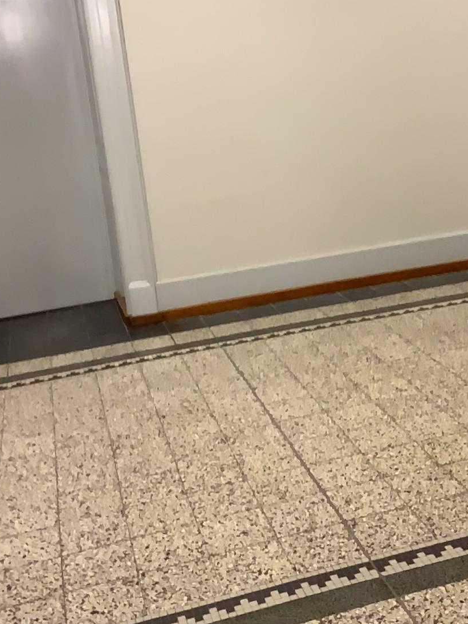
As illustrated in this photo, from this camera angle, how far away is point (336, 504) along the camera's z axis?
2.79 metres

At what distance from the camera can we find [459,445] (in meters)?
3.07

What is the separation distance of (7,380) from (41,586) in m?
1.81

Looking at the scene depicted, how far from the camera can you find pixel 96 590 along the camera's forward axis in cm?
254

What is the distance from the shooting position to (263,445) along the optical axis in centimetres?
327

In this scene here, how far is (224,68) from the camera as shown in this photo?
4842 mm

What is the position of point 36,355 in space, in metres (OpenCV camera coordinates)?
(-0.96, 0.20, 4.58)

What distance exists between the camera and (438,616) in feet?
7.29

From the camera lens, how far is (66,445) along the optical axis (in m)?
3.50

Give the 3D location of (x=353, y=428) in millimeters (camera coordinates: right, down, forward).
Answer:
(428, 412, 3314)

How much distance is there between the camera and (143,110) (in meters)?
4.76

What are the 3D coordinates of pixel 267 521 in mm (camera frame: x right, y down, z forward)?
(101, 609, 2754)

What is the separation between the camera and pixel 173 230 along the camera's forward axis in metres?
4.98
